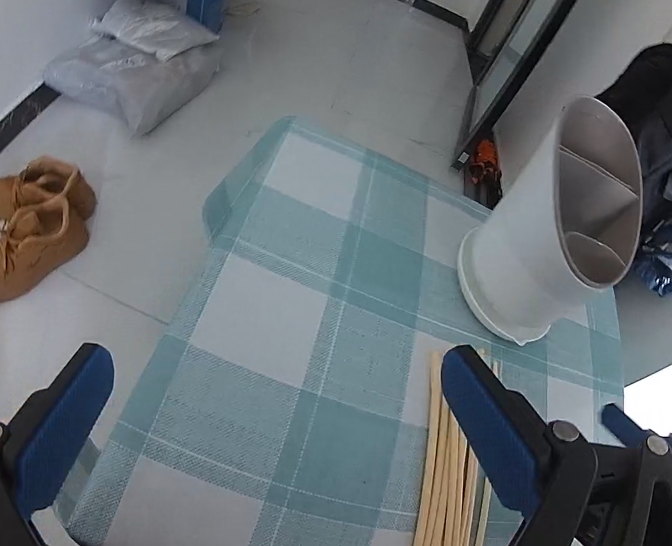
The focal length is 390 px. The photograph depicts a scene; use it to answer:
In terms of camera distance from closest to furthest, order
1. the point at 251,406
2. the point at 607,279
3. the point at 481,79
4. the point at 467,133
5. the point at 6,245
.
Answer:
1. the point at 251,406
2. the point at 607,279
3. the point at 6,245
4. the point at 467,133
5. the point at 481,79

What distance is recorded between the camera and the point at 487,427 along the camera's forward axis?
0.085 meters

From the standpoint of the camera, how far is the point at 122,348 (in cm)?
57.9

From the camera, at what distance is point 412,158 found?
107.7cm

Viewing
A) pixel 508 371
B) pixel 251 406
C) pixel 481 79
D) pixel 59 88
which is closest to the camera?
pixel 251 406

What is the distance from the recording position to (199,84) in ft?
2.938

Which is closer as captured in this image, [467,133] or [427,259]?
[427,259]

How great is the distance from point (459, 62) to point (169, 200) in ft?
5.128

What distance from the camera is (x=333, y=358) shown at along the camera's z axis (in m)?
0.252

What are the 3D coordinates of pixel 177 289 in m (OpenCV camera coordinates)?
(-0.285, 0.033, 0.665)

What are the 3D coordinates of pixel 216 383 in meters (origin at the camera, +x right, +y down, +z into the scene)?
(-0.069, 0.066, 0.216)

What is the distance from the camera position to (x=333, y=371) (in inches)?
9.73

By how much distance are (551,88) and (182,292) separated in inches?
41.84

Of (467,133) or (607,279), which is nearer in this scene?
(607,279)

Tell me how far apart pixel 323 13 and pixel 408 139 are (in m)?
0.835

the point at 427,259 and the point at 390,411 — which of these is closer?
the point at 390,411

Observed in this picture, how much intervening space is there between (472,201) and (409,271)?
0.445 feet

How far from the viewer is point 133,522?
0.158 meters

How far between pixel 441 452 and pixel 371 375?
0.076 m

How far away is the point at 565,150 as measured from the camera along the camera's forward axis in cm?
22.2

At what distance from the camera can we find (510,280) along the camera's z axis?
26.8 centimetres

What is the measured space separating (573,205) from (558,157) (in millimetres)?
60

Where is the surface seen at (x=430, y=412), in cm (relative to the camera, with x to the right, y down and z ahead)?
(6.8, 9.7, 25.6)
